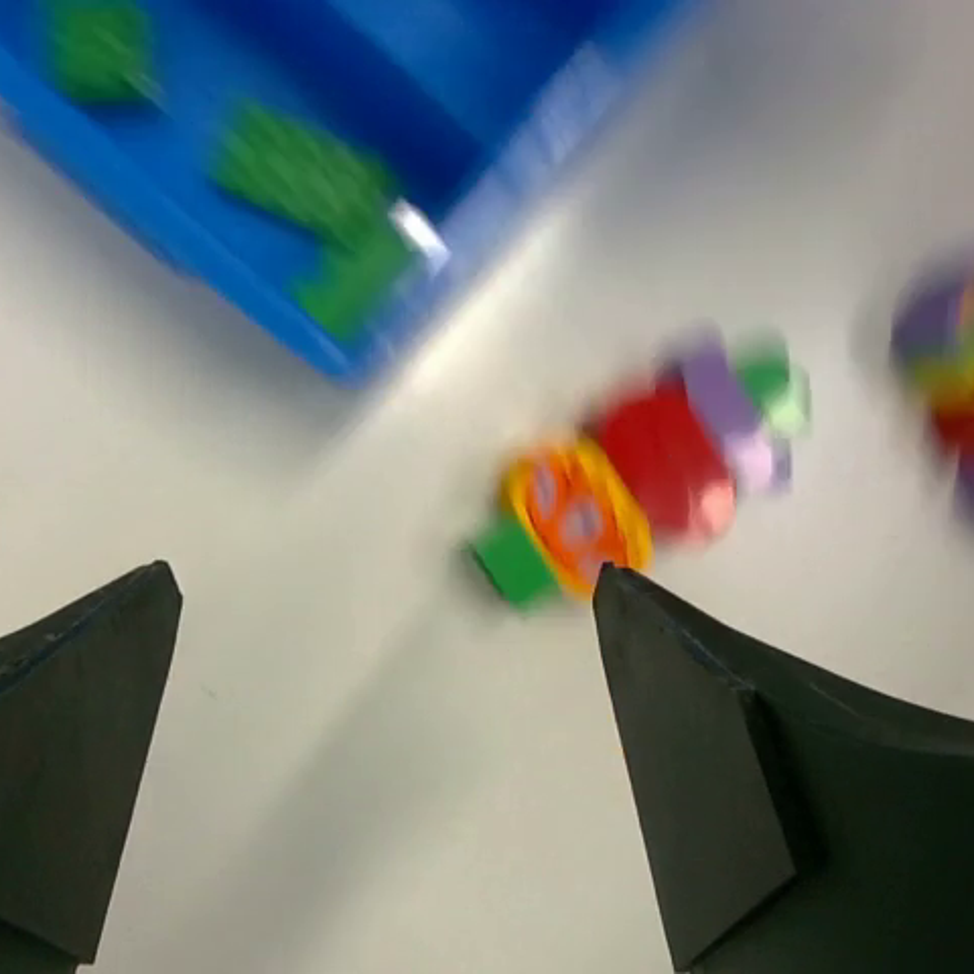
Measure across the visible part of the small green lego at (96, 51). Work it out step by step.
Actual span: about 3.5 cm
Edges: (51, 53), (152, 49)
Apparent span = sqrt((152 - 51)^2 + (53 - 49)^2) = 101 px
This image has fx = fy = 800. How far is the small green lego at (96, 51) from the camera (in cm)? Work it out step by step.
Distance from the camera = focal length * actual span / apparent span = 800 * 3.5 / 101 = 27.7 cm
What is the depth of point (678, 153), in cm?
31.6
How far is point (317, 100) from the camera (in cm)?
30.1
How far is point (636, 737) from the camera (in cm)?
12.5
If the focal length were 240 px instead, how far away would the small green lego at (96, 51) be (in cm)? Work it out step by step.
Distance from the camera = focal length * actual span / apparent span = 240 * 3.5 / 101 = 8.3 cm
